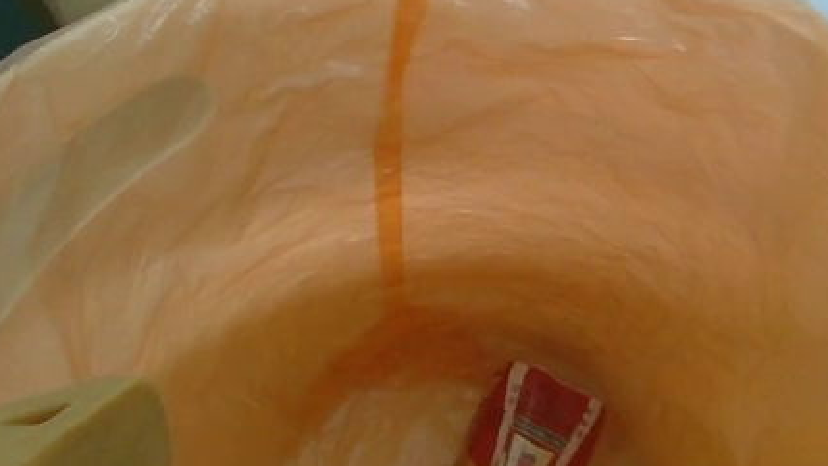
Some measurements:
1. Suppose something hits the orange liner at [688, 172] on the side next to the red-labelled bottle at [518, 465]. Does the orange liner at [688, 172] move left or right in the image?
right
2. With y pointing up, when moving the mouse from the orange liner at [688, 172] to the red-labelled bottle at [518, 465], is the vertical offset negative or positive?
negative
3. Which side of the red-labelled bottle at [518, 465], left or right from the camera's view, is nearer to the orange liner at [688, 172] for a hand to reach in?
right
